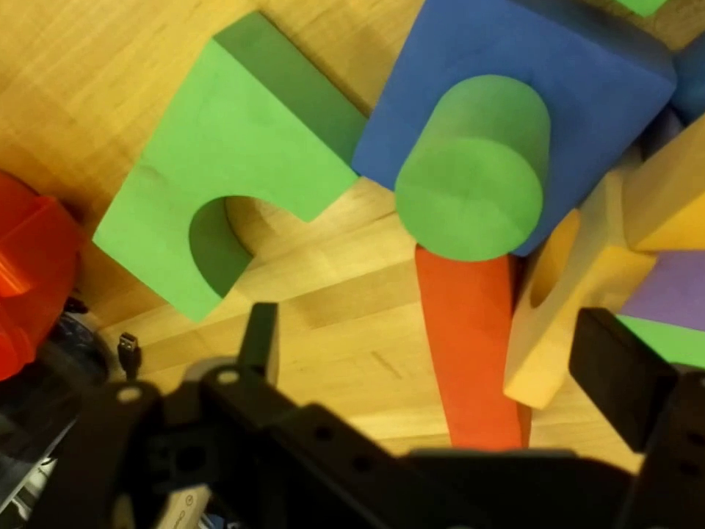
measured depth of the holed tan block located at (557, 322)	17.1 cm
depth at the surface at (298, 341)	34.4 cm
depth at the red block located at (472, 360)	24.8 cm
range to the blue block located at (593, 95)	15.9 cm
d(the holed tan block located at (557, 322), the green cylinder located at (472, 198))	5.7 cm
